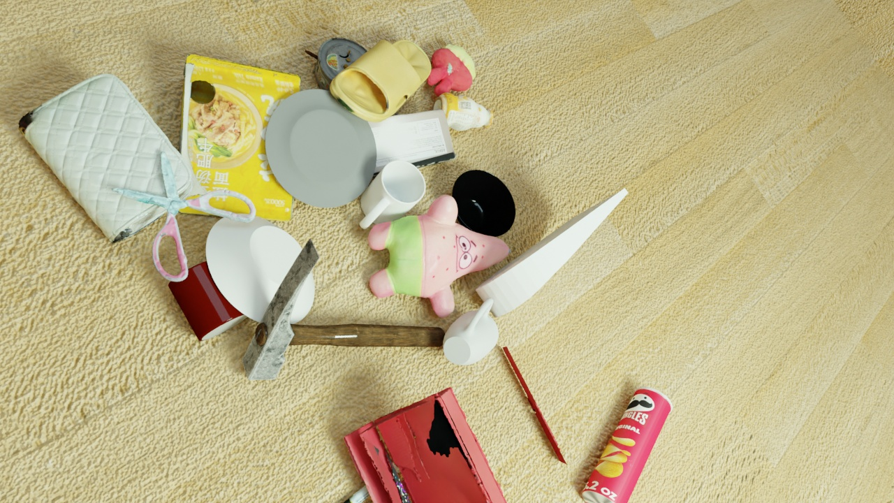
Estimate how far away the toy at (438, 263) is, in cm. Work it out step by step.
Endpoints: (456, 203), (370, 292)
Real size ≈ 19.4 cm
Apparent size = √((456 − 370)² + (292 − 203)²) = 124 px
Focal length ≈ 640 px
Distance from the camera = focal length × real size ÷ apparent size = 640 × 19.4 ÷ 124 = 100.1 cm
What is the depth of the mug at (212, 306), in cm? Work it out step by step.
Endpoints: (188, 270), (230, 329)
Real size ≈ 9.5 cm
Apparent size = √((230 − 188)² + (329 − 270)²) = 72 px
Distance from the camera = focal length × real size ÷ apparent size = 640 × 9.5 ÷ 72 = 84.4 cm
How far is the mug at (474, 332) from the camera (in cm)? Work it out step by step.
Endpoints: (492, 299), (449, 361)
Real size ≈ 11.4 cm
Apparent size = √((492 − 449)² + (361 − 299)²) = 75 px
Distance from the camera = focal length × real size ÷ apparent size = 640 × 11.4 ÷ 75 = 97.3 cm
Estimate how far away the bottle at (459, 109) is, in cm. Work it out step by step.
Endpoints: (434, 103), (490, 123)
Real size ≈ 10.7 cm
Apparent size = √((490 − 434)² + (123 − 103)²) = 59 px
Distance from the camera = focal length × real size ÷ apparent size = 640 × 10.7 ÷ 59 = 116.1 cm
